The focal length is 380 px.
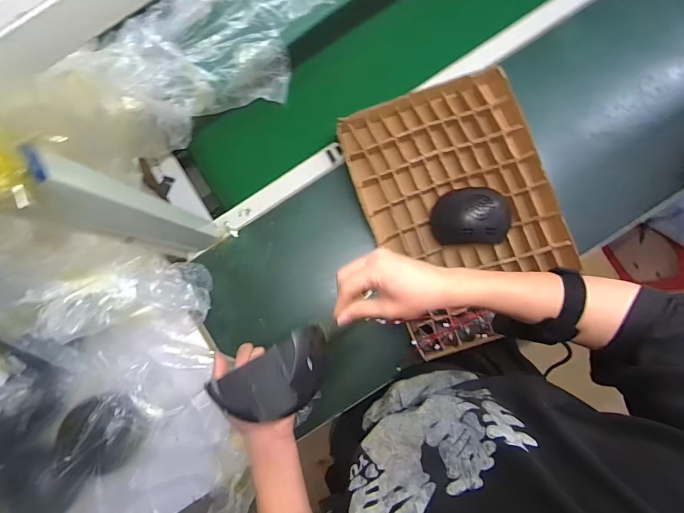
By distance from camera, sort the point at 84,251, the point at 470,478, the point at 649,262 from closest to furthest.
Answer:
the point at 470,478
the point at 84,251
the point at 649,262

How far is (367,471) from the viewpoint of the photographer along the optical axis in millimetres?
398

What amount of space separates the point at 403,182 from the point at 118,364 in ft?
1.913

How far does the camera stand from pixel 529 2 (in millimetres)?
758

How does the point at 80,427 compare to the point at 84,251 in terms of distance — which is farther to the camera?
the point at 84,251

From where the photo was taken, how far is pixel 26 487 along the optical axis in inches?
24.85

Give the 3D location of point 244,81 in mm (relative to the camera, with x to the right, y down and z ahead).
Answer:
(-201, -360, 777)

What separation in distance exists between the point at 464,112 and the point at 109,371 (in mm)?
761

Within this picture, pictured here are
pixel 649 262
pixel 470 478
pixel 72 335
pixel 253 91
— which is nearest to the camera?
pixel 470 478

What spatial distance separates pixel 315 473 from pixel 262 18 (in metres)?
0.895

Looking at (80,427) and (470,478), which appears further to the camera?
(80,427)

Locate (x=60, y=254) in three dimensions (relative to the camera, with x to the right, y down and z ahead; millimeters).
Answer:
(-499, -3, 670)

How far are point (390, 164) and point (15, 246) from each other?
64.5cm

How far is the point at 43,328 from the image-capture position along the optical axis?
1.854 feet

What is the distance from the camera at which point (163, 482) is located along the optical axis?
72.3 cm

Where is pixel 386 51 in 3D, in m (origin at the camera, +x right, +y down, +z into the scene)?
(0.090, -0.419, 0.773)

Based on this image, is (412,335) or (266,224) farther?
(266,224)

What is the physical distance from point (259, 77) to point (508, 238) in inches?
22.68

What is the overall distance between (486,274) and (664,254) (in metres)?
1.282

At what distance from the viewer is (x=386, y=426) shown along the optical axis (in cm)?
40.8

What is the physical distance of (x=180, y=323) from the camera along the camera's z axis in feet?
2.384

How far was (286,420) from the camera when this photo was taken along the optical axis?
0.425m

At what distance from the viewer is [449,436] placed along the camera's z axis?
1.132ft
